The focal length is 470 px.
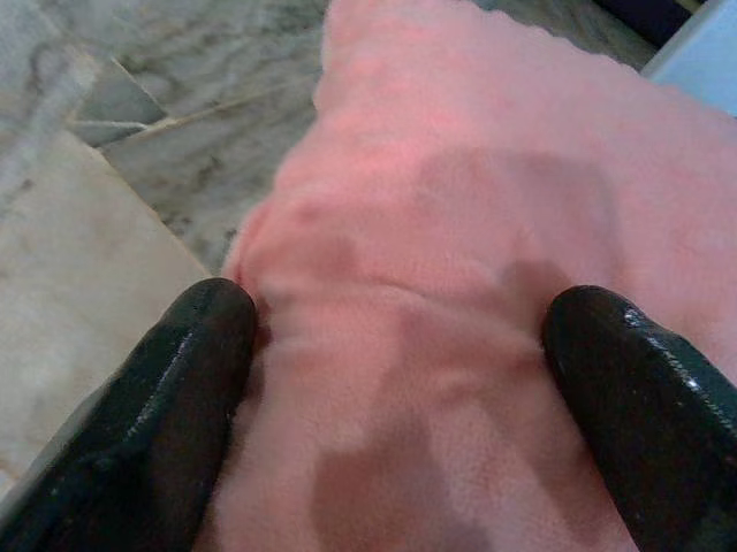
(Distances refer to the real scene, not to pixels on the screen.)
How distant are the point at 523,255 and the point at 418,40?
0.086 m

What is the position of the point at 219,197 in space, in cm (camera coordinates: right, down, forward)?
(-17.3, -8.9, 52.5)

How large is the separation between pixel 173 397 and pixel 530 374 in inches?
2.42

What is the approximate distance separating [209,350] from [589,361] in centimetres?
6.5

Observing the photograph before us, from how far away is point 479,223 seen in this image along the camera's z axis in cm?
10.2

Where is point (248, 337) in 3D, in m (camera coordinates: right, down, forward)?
(-0.024, 0.012, 0.091)

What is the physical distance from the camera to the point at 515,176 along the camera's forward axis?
112 mm

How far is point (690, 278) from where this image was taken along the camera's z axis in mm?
110

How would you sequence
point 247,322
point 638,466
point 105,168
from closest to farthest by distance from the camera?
point 638,466 → point 247,322 → point 105,168

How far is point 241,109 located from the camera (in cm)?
59.3

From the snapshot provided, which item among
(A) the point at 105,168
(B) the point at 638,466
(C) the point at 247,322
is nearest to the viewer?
(B) the point at 638,466

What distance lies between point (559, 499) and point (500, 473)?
11 mm

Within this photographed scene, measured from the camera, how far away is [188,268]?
472 millimetres

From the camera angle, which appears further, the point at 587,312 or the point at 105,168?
the point at 105,168

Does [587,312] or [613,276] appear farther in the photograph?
[613,276]

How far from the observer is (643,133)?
139mm

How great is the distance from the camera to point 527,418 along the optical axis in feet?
0.269

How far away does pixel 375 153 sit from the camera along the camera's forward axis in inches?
4.26

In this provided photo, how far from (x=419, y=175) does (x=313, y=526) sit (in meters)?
0.070

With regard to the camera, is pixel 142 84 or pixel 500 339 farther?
pixel 142 84

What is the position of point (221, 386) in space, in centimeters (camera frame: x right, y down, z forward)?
(-2.5, 1.8, 7.8)

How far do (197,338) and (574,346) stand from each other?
0.067 metres

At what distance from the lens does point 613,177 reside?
12.5 cm
